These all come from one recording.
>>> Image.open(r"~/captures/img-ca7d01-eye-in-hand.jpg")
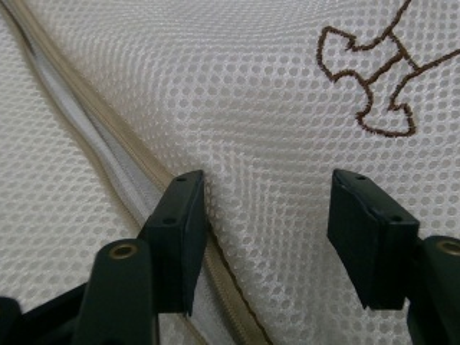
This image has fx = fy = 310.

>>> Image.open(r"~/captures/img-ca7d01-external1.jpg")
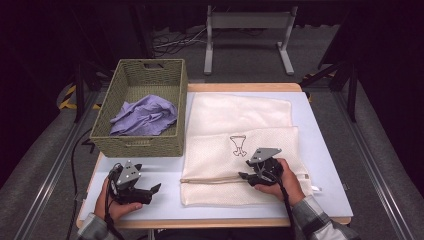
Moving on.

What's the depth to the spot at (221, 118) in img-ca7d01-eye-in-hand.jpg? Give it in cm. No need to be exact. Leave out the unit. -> 13
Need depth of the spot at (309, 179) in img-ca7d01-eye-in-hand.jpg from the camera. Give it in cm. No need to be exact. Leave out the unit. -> 13
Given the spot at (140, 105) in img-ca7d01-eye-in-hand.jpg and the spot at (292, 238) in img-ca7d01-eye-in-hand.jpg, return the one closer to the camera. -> spot at (292, 238) in img-ca7d01-eye-in-hand.jpg
